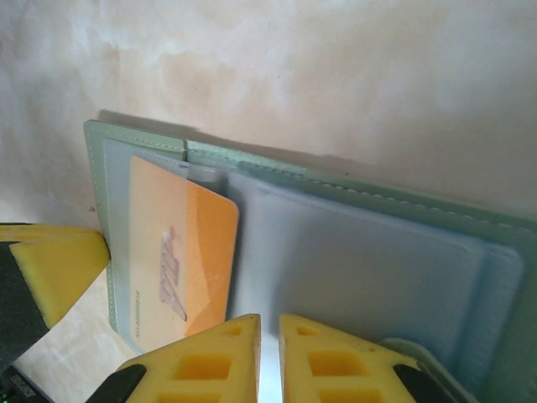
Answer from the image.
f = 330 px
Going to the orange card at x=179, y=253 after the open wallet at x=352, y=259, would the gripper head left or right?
left

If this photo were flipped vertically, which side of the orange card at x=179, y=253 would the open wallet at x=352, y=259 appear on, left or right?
right

